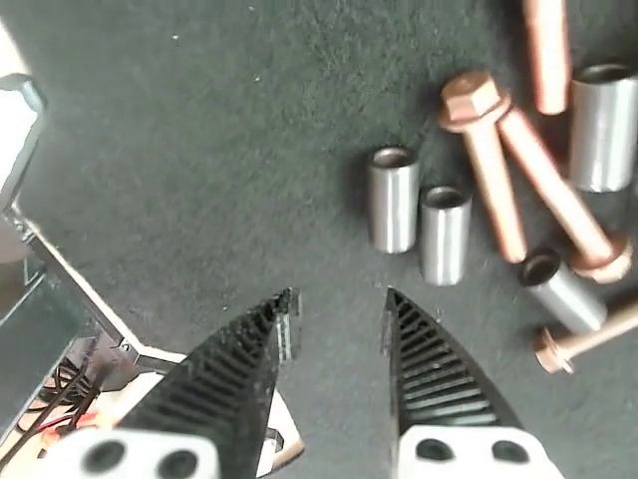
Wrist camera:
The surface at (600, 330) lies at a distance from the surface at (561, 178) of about 8 centimeters.
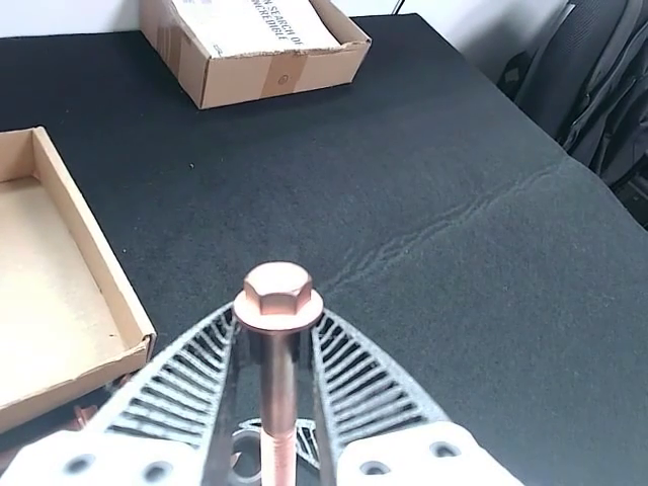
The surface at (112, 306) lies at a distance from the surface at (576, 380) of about 36 centimeters.
